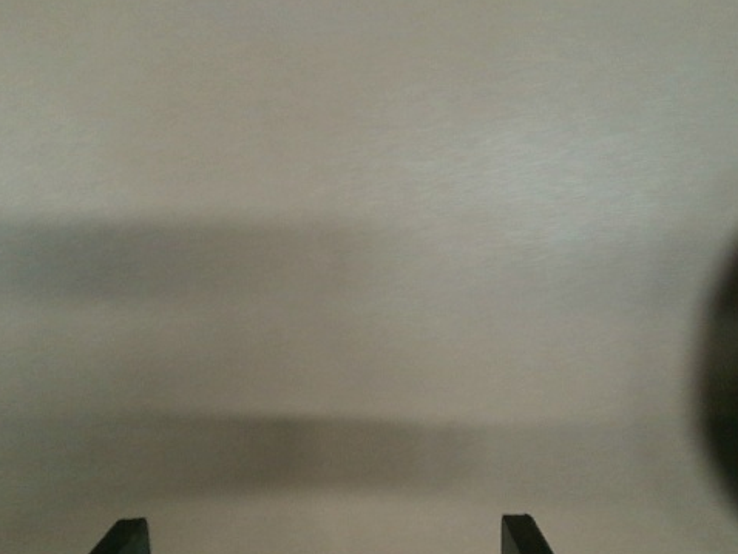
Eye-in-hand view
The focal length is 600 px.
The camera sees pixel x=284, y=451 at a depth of 24.0 centimeters.
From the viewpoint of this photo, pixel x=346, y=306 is 23.6 centimeters away.
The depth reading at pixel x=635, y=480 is 24.8 centimeters.
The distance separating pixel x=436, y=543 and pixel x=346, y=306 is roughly 10.8 centimeters.
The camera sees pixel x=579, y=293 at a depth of 24.0 centimeters.
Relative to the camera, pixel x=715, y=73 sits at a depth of 23.5 centimeters.
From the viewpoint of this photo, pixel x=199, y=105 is 22.8 centimeters away.
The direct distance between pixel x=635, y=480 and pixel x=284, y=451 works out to 14.8 centimeters.
